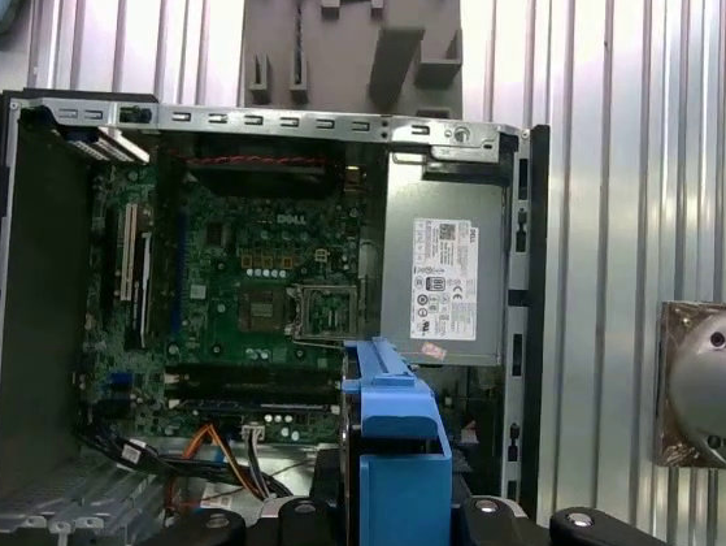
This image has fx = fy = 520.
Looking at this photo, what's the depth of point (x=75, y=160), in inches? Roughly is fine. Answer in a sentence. Point (x=75, y=160) sits 17 inches from the camera.
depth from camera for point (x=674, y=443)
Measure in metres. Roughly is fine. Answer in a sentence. Point (x=674, y=443) has a depth from the camera of 0.49 metres.
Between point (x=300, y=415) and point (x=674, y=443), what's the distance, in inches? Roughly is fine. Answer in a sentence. The distance separating point (x=300, y=415) and point (x=674, y=443) is roughly 14 inches.
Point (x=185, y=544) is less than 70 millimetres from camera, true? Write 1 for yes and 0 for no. 0
